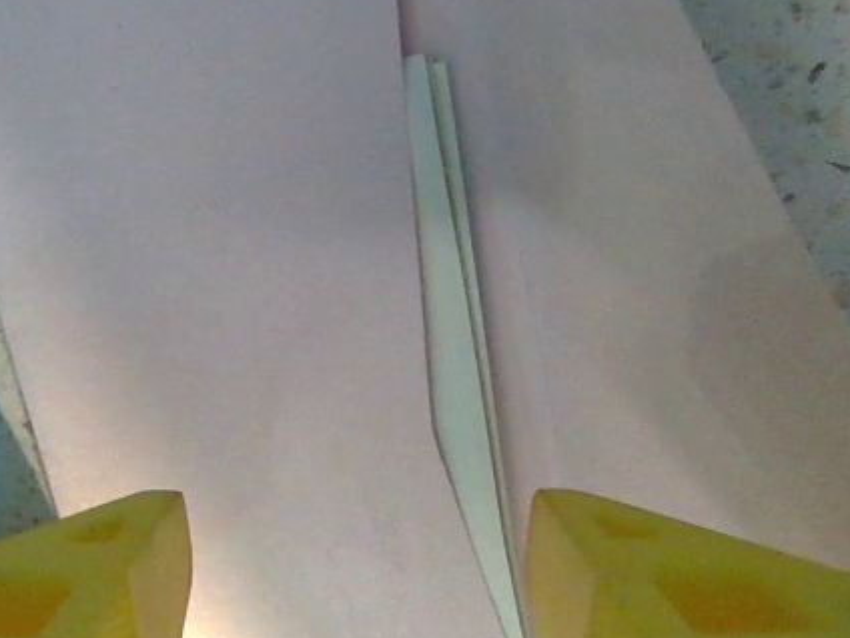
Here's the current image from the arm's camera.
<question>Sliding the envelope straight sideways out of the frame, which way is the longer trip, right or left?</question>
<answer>right</answer>
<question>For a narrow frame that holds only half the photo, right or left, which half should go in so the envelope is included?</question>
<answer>left</answer>
